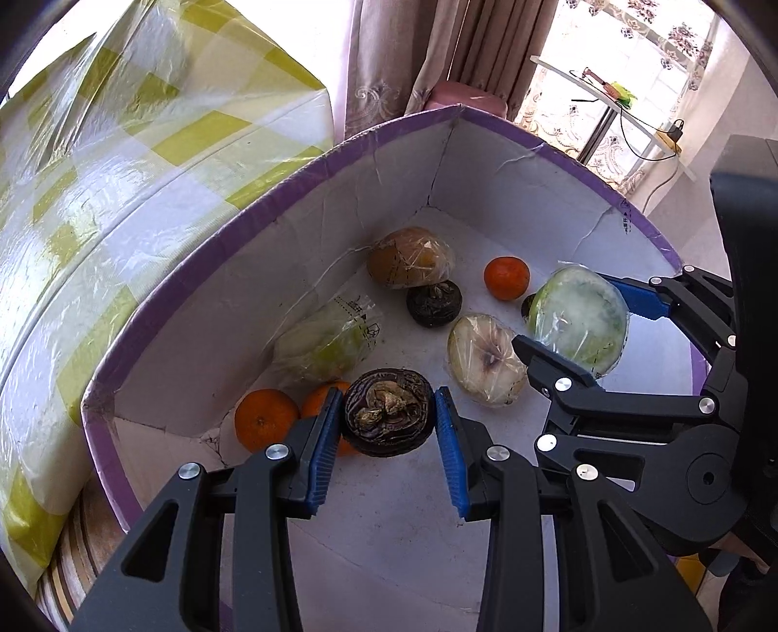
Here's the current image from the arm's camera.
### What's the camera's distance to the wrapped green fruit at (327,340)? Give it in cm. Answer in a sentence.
The range from the camera to the wrapped green fruit at (327,340) is 15.2 cm.

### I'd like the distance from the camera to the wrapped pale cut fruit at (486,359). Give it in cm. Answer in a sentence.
The depth of the wrapped pale cut fruit at (486,359) is 18.3 cm.

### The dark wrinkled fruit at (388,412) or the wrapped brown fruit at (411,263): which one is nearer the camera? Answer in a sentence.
Between the dark wrinkled fruit at (388,412) and the wrapped brown fruit at (411,263), the one more in the foreground is the dark wrinkled fruit.

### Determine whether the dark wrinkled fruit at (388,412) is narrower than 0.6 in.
no

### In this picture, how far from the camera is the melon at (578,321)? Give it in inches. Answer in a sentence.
Looking through the camera, the melon at (578,321) is about 5.1 in away.

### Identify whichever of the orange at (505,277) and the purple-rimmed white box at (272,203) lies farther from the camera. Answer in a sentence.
Of the orange at (505,277) and the purple-rimmed white box at (272,203), the one farther from the camera is the orange.

